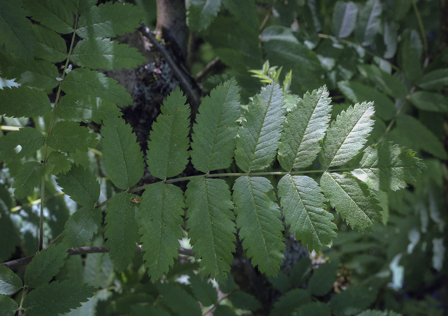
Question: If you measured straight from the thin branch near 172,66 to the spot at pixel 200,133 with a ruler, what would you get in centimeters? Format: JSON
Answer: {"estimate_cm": 9.0}

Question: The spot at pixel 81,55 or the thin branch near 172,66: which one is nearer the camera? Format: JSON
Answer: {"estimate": "spot at pixel 81,55"}

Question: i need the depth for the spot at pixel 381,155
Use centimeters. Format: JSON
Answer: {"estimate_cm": 16.4}

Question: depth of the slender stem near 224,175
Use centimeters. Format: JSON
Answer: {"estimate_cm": 17.1}

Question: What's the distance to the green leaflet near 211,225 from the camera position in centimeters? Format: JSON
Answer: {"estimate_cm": 16.7}

